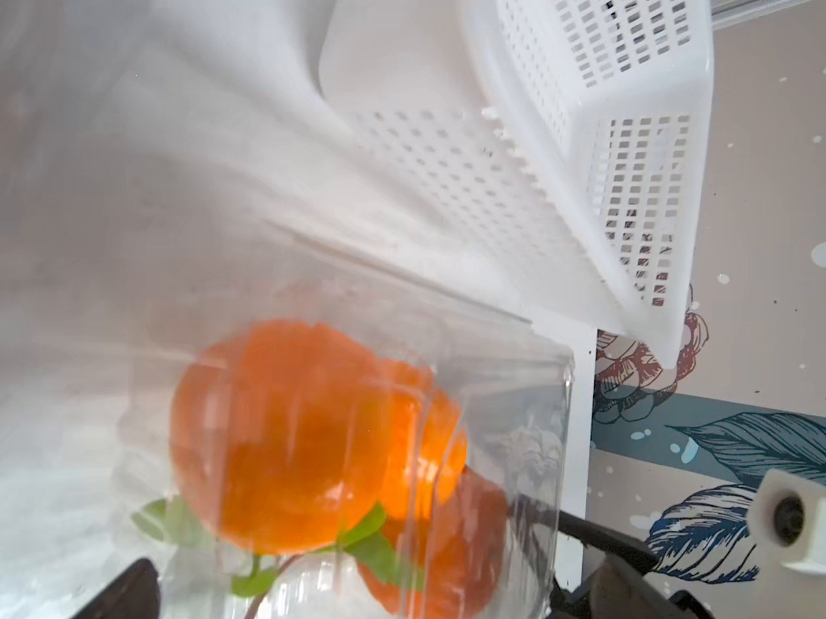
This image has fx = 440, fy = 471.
Looking at this photo, what's the depth of the white perforated basket at pixel [444, 63]?
Answer:
13.3 centimetres
need to line the fingers up with the white perforated basket at pixel [444, 63], which way, left or right?
Answer:
Right
wrist view, how much up or down to line the jaws with the white perforated basket at pixel [444, 63]?
Answer:
Up by 9.5 centimetres
